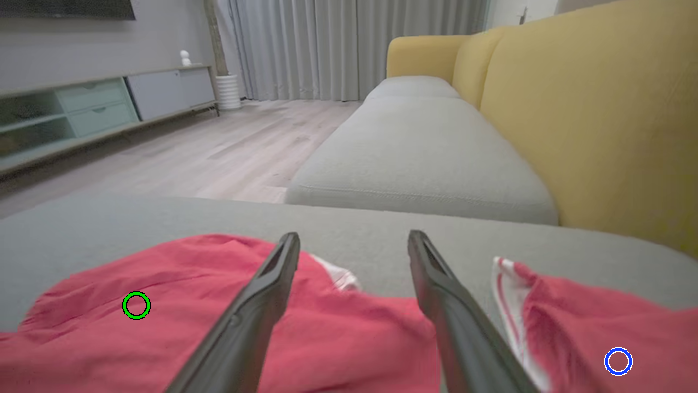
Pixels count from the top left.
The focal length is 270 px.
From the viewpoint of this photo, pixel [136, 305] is 18.2 cm away.
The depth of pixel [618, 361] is 15.2 cm.
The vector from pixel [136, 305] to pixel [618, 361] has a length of 31.0 cm.
